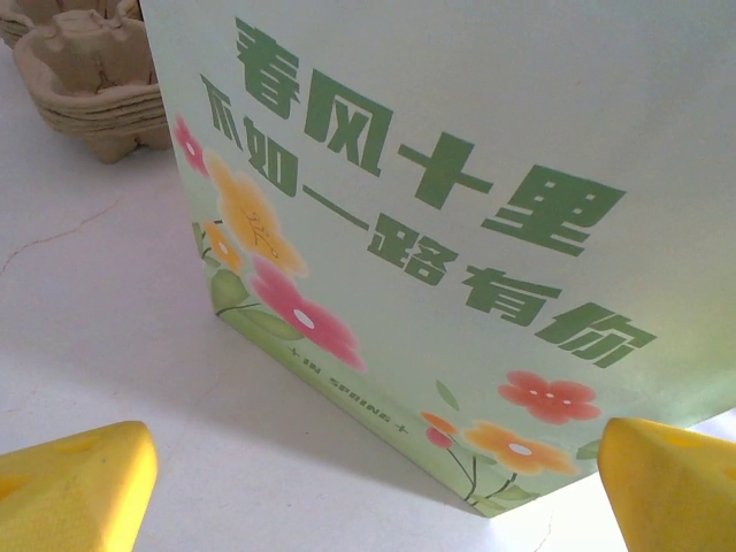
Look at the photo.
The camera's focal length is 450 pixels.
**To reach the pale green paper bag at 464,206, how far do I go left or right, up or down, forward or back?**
Should be 1.9 cm right, 4.2 cm up and 2.8 cm forward.

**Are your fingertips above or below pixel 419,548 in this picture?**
In the picture, the fingertips are above pixel 419,548.

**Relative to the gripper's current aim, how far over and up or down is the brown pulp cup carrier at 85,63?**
Shift it 22.4 cm left and 7.0 cm up.

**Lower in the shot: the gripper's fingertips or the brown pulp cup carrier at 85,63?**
The gripper's fingertips are lower in the shot.

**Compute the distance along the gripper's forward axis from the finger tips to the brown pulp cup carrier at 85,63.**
Something like 31.5 cm.

